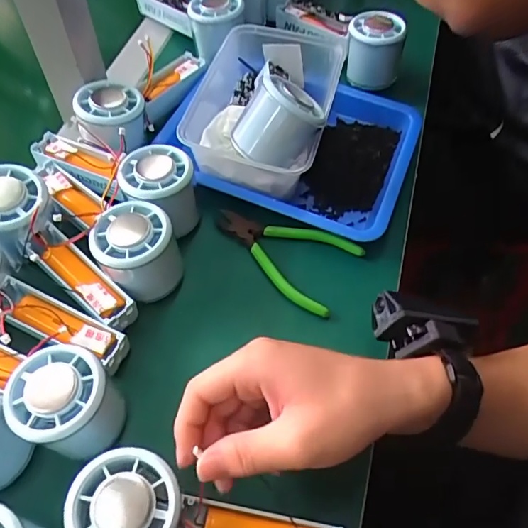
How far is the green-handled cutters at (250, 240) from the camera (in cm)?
40.1
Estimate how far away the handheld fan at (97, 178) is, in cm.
40.7
